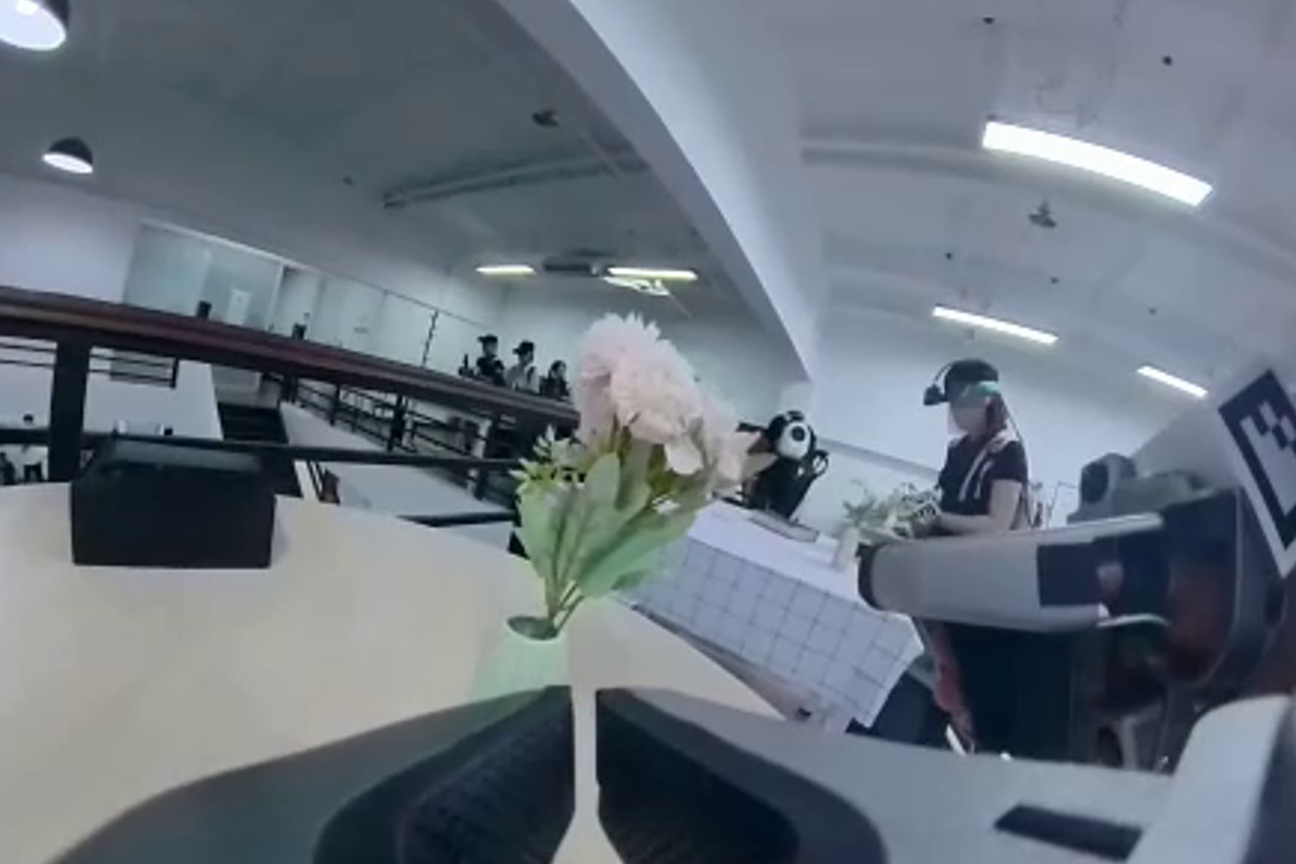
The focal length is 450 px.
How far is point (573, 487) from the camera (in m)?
0.227
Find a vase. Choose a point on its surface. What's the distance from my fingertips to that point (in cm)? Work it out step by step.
Where the fingertips would meet: pixel (622, 684), depth: about 11.0 cm
Vase: pixel (528, 653), depth: about 22.2 cm
Forward = object depth - fingertip depth = 22.2 - 11.0 = 11.2 cm
Right of the fingertips: about -4.0 cm
Down from the fingertips: about 3.8 cm
Total distance = sqrt(forward^2 + right^2 + down^2) = sqrt(11.2^2 + (-4.0)^2 + 3.8^2) = 12.5 cm
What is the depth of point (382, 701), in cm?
30.2
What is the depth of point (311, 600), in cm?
39.5
